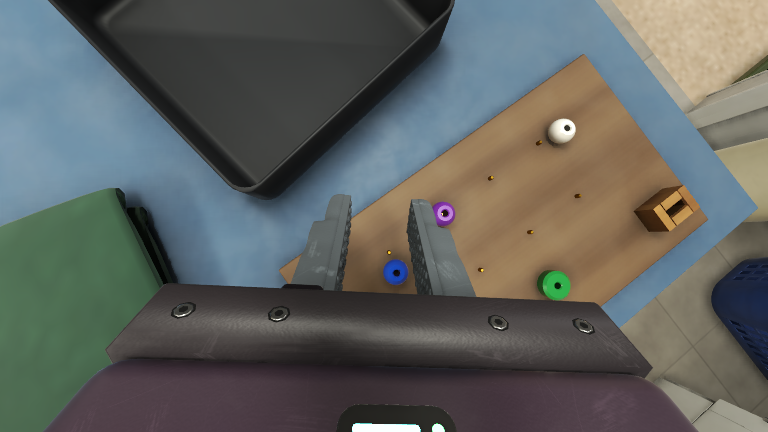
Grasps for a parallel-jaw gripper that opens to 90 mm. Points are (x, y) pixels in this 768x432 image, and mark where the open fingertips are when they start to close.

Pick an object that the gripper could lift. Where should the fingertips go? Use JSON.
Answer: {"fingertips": [[644, 187], [677, 231]]}

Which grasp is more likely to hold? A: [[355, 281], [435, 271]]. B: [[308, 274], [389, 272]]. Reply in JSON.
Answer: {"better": "A", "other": "finger_hits_object"}

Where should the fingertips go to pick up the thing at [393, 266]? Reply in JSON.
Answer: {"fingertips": [[370, 272], [418, 268]]}

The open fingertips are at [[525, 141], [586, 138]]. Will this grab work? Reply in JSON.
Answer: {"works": true}

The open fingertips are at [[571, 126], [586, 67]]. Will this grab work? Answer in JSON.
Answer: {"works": false, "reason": "finger_hits_object"}

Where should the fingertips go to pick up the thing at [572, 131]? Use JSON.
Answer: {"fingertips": [[542, 113], [567, 155]]}

